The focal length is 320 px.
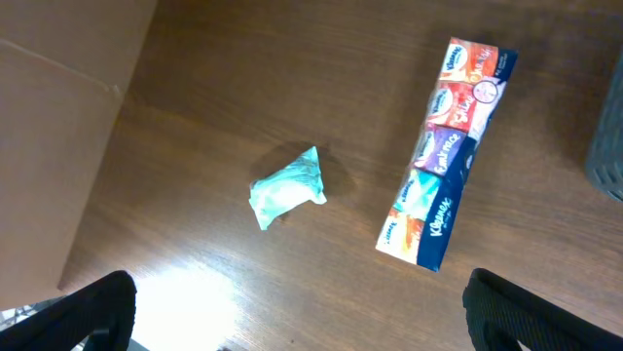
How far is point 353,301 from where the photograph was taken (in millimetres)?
425

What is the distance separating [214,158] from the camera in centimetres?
51.5

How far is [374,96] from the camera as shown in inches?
17.61

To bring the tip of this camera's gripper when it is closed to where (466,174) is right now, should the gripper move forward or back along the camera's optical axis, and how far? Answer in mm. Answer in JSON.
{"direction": "forward", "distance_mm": 271}

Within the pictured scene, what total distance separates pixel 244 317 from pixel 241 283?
0.050 m

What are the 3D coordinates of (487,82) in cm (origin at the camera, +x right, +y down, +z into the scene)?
(19.5, -10.5, 35.0)

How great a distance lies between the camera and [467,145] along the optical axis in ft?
1.144

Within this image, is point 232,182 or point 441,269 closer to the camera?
point 441,269

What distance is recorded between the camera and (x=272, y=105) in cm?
49.4

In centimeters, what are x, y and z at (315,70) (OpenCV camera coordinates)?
(0.6, -16.0, 47.9)

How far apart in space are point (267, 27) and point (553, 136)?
1.426ft

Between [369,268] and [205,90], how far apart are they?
0.389m

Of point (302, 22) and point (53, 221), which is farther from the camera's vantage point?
point (53, 221)

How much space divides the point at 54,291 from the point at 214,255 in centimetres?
36.0

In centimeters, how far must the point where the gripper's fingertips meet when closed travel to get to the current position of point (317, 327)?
38.3

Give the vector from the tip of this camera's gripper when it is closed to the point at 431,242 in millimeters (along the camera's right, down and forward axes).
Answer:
(133, 39, 254)

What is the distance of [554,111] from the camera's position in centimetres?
37.8

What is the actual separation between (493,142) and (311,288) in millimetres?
307

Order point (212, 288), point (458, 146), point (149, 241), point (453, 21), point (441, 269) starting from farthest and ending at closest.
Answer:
point (149, 241), point (212, 288), point (453, 21), point (441, 269), point (458, 146)

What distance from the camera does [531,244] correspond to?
14.57 inches

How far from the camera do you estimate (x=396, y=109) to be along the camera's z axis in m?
0.436

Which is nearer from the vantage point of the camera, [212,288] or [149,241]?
[212,288]

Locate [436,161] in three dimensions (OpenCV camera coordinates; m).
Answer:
(0.140, -0.017, 0.355)

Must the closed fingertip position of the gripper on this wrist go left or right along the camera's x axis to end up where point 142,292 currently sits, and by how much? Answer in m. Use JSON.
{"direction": "left", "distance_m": 0.045}

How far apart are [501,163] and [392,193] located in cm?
13.7

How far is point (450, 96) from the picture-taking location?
1.181 ft

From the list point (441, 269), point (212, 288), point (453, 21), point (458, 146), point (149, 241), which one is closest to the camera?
point (458, 146)
